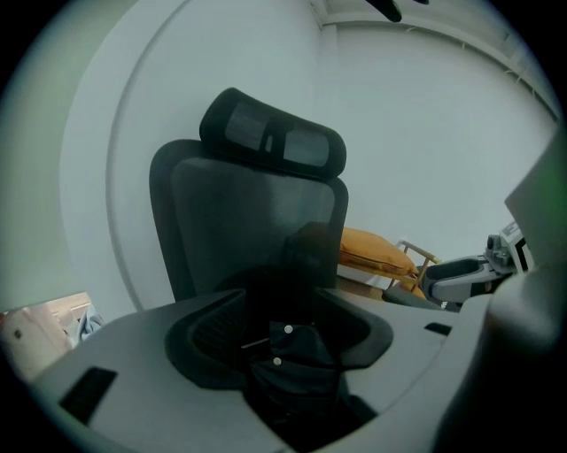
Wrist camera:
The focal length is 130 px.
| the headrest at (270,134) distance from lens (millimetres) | 299 |
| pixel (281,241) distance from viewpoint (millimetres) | 342 |
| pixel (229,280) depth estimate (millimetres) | 277 |
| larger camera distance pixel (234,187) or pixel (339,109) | pixel (339,109) |
